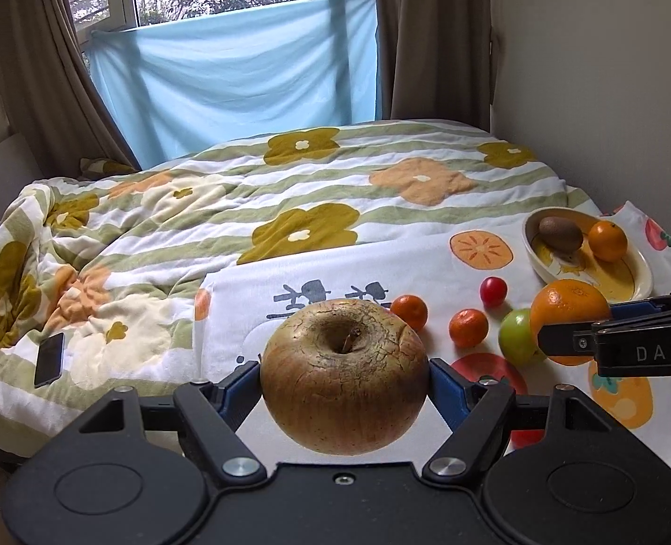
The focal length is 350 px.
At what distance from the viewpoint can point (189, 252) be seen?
790 mm

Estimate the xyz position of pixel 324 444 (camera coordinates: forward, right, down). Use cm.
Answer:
(11.9, -0.4, 6.4)

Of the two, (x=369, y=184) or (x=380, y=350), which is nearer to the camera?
(x=380, y=350)

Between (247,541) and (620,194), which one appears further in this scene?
(620,194)

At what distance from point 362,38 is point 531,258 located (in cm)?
145.1

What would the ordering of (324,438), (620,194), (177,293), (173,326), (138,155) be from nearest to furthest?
(324,438) < (173,326) < (177,293) < (620,194) < (138,155)

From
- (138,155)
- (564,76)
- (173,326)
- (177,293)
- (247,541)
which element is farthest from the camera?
(138,155)

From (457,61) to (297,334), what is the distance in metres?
1.641

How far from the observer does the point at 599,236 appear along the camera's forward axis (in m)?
0.364

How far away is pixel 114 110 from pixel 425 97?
1.434 metres

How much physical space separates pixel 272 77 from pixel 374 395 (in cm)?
159.2

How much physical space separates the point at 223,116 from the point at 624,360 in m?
1.652

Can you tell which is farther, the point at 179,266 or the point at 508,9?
the point at 508,9

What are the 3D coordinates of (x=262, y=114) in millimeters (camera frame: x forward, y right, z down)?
(1473, -335, -726)

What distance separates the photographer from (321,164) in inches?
41.88

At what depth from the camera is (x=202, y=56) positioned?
4.060 feet

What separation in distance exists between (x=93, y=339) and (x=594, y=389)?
833mm

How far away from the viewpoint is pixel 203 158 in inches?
46.24

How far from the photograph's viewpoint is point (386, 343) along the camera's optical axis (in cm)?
12.8

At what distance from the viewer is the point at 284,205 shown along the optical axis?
35.56 inches

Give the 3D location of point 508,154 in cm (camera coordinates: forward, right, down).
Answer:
(104.3, 58.6, -40.8)

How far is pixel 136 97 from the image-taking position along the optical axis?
125.7 cm

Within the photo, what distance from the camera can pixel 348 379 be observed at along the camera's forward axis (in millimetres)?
116
